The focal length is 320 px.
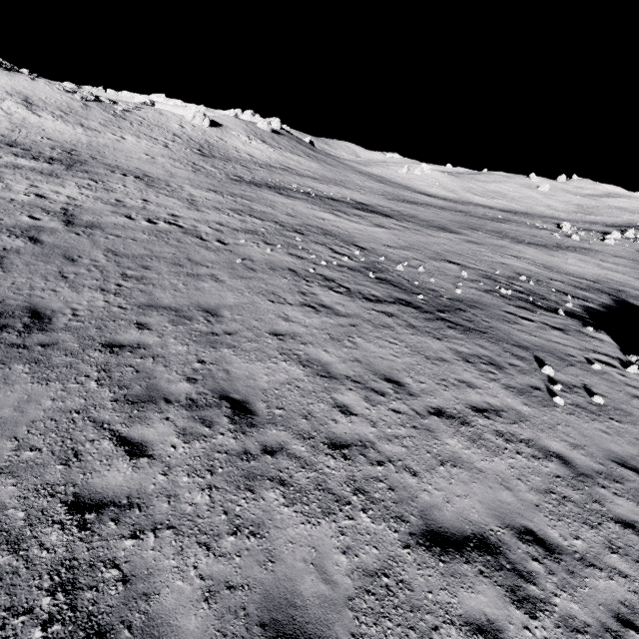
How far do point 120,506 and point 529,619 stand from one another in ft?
19.5

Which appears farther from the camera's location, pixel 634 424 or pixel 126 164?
pixel 126 164

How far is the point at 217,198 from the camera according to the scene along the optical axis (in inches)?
944

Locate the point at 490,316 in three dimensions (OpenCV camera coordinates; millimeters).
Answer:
(7578, -155, 14141)

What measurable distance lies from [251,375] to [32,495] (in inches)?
163

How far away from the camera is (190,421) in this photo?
6.16 m

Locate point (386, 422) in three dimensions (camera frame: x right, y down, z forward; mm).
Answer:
(1514, 2322, 7180)

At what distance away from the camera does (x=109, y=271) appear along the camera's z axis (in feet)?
36.1

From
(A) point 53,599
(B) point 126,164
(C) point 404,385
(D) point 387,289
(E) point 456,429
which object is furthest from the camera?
(B) point 126,164

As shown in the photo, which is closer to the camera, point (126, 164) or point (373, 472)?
point (373, 472)

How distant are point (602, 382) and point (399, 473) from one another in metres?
9.17

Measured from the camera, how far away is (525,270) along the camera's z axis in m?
23.9

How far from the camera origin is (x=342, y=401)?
7508 millimetres

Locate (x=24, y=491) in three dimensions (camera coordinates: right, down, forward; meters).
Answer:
(-4.19, 2.45, 4.54)

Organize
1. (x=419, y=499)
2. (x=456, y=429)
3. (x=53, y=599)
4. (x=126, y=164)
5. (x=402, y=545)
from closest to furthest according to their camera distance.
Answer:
(x=53, y=599) → (x=402, y=545) → (x=419, y=499) → (x=456, y=429) → (x=126, y=164)

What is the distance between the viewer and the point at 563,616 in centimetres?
451

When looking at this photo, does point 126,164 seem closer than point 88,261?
No

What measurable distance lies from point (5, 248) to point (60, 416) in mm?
9182

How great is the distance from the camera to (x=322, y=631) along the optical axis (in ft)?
12.6

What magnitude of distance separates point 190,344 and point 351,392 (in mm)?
4332

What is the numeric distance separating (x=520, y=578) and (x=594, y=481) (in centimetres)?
344

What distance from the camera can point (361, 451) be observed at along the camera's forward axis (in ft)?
20.9

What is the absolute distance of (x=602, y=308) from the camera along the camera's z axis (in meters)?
19.2
